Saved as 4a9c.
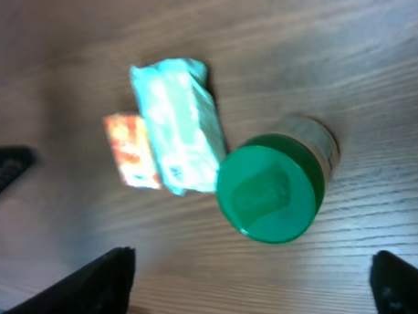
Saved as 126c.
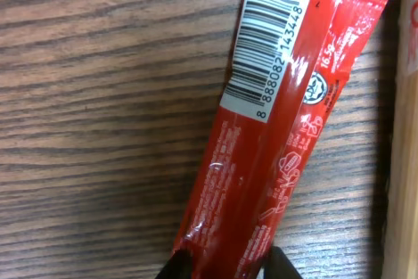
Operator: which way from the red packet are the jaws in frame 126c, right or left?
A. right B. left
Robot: B
